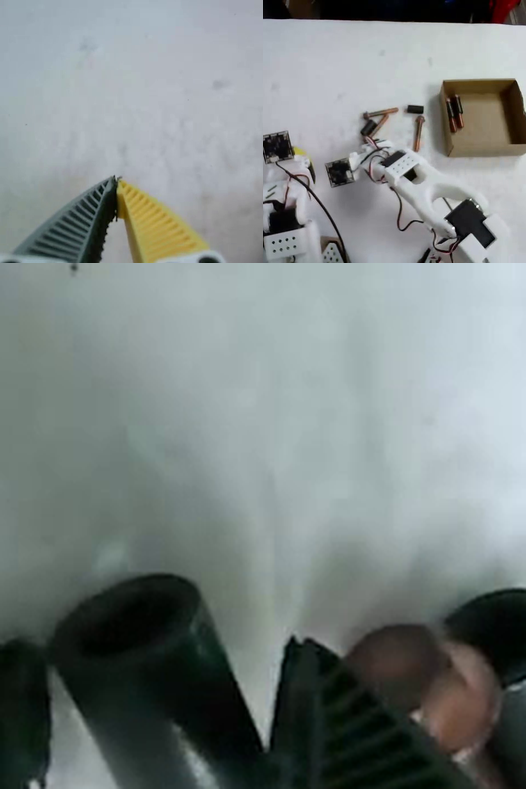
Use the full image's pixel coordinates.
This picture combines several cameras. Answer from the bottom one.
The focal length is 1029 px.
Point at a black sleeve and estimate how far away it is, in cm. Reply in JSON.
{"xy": [172, 725], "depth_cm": 12.2}
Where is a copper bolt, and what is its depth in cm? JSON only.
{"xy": [424, 689], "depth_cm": 14.0}
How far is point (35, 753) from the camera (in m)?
0.13
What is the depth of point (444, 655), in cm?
14.2
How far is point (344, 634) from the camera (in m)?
0.15
